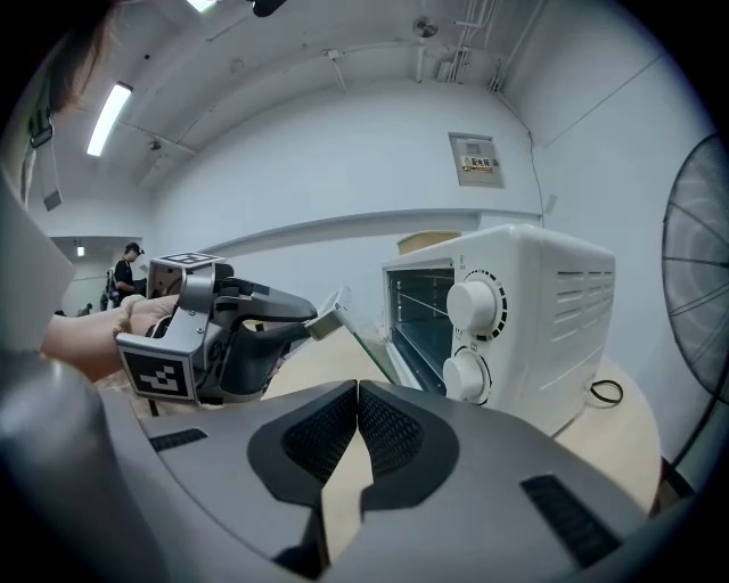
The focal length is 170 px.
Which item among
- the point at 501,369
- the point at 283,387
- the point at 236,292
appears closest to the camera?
the point at 501,369

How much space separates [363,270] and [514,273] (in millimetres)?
1444

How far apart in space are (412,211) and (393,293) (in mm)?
1116

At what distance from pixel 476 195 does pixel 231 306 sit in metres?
1.695

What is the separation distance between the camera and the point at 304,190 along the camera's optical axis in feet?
4.506

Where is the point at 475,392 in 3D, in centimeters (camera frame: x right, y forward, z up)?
(9.1, 11.1, -7.7)

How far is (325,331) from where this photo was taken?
19.2cm

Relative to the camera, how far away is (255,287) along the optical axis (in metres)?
0.161

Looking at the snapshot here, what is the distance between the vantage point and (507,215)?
45.03 inches

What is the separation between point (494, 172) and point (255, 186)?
2304mm

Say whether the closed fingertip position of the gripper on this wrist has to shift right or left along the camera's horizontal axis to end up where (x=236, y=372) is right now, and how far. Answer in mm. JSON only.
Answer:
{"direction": "left", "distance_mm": 120}

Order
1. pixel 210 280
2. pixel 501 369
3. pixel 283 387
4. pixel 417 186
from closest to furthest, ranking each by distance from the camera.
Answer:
pixel 501 369
pixel 210 280
pixel 283 387
pixel 417 186

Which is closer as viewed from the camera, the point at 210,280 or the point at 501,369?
the point at 501,369

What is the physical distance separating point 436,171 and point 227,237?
2204 millimetres

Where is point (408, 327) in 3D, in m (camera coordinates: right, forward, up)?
(0.126, 0.446, -0.085)

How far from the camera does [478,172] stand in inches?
43.83

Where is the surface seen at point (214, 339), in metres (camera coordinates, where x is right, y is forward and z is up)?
(-0.120, 0.113, -0.036)

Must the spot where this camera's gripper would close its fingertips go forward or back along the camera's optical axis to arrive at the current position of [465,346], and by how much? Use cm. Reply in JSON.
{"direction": "forward", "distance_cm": 3.1}

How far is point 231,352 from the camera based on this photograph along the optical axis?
153mm

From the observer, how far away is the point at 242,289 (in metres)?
0.159

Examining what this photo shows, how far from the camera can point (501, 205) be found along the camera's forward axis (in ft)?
3.642

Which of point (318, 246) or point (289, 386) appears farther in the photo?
point (318, 246)

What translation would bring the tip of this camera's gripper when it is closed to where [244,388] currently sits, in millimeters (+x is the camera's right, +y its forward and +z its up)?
(-109, 31, -39)

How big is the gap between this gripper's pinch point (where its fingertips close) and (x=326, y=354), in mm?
450

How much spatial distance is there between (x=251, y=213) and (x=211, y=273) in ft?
6.199

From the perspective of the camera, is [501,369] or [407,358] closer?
[501,369]

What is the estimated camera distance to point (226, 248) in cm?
171.6
